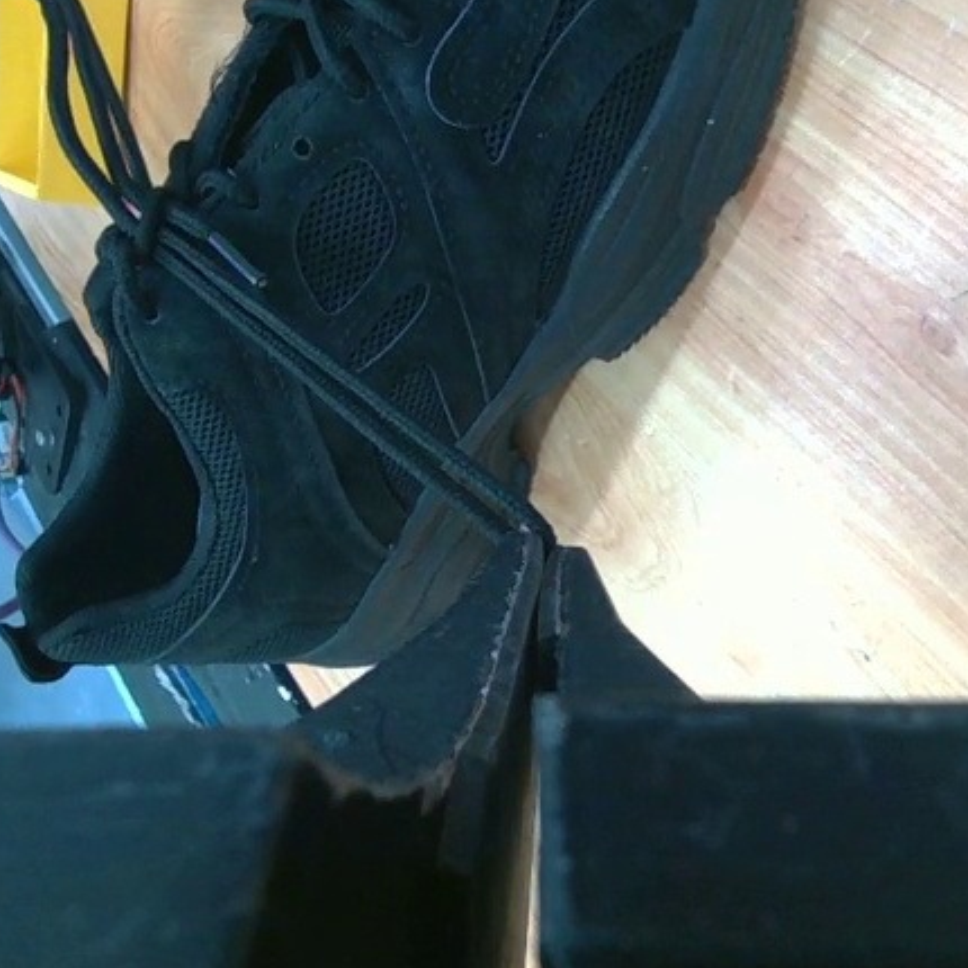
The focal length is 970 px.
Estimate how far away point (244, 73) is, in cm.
20.2
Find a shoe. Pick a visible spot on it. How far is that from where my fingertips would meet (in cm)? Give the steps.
Where the fingertips would meet: pixel (546, 557), depth ~ 14.9 cm
Shoe: pixel (464, 158), depth ~ 19.2 cm
Ahead = object depth - fingertip depth = 19.2 - 14.9 = 4.3 cm
Right of the fingertips ~ -1.8 cm
Down from the fingertips ~ -7.4 cm
Total distance = sqrt(ahead**2 + right**2 + down**2) = sqrt(4.3**2 + (-1.8)**2 + (-7.4)**2) = 8.7 cm
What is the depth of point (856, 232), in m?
0.20
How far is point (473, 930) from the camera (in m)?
0.07
